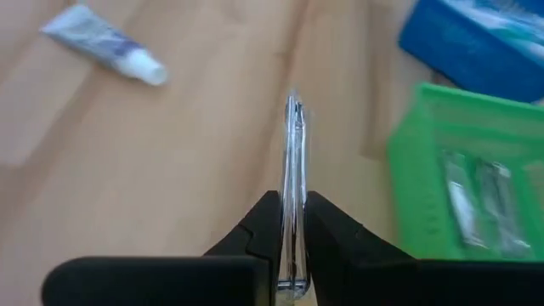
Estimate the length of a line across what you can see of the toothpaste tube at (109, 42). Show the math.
Actual size ≈ 2.7 cm
Edge pixels: (100, 61), (116, 29)
Apparent size = √((116 − 100)² + (61 − 29)²) = 36 px
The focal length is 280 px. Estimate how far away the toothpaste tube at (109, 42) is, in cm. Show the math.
Depth = focal length × actual size / apparent size = 280 × 2.7 / 36 = 21.0 cm
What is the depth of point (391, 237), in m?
0.185
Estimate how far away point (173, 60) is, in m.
0.213
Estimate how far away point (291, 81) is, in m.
0.228
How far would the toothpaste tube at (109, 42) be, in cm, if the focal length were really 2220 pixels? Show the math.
Depth = focal length × actual size / apparent size = 2220 × 2.7 / 36 = 166.5 cm
